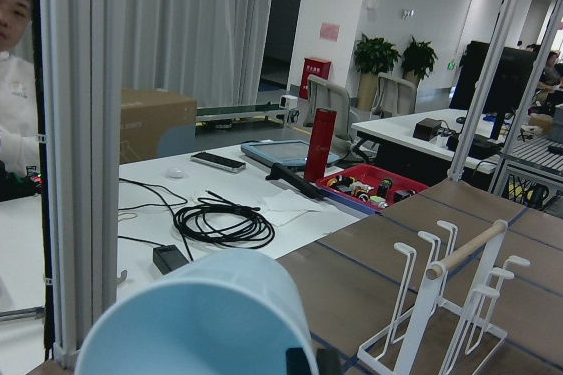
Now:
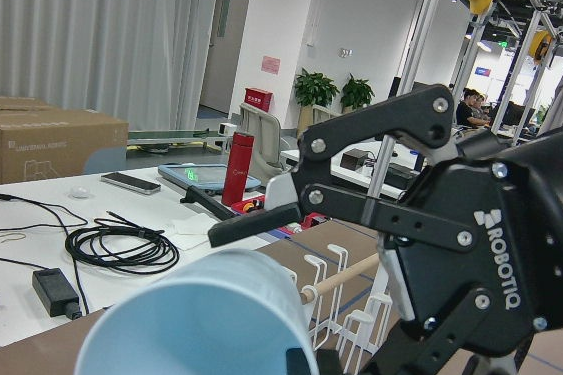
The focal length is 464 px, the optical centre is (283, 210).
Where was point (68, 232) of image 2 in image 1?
[173, 211]
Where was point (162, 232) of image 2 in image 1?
[258, 209]
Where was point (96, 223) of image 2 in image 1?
[199, 202]
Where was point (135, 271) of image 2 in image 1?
[238, 246]
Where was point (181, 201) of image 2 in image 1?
[266, 178]
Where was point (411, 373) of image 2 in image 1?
moved
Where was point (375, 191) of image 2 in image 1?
[459, 164]
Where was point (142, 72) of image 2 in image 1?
[205, 49]
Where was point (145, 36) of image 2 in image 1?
[207, 12]
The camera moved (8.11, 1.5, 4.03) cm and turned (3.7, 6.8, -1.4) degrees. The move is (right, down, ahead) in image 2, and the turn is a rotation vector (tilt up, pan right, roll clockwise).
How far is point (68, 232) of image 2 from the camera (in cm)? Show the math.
Match in image 1: (173, 211)
Lens distortion: small
Corrected for the turn = (173, 211) rotated by (-3.7, -6.8, 1.4) degrees = (112, 238)
Shift in x = 112 − 68 = 44 px
Pixels from centre = 112 − 283 = -171 px
Depth = (focal length × move right − pixels from centre × move ahead) / shift = (464 × 8.11 − (-171) × 4.03) / 44 = (3763.04 − (-689.13)) / 44 = 4452.17 / 44 = 101.2 cm
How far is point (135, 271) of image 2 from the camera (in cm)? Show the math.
Match in image 1: (238, 246)
Lens distortion: small
Corrected for the turn = (238, 246) rotated by (-3.7, -6.8, 1.4) degrees = (180, 276)
Shift in x = 180 − 135 = 45 px
Pixels from centre = 180 − 283 = -103 px
Depth = (focal length × move right − pixels from centre × move ahead) / shift = (464 × 8.11 − (-103) × 4.03) / 45 = (3763.04 − (-415.09)) / 45 = 4178.13 / 45 = 92.8 cm
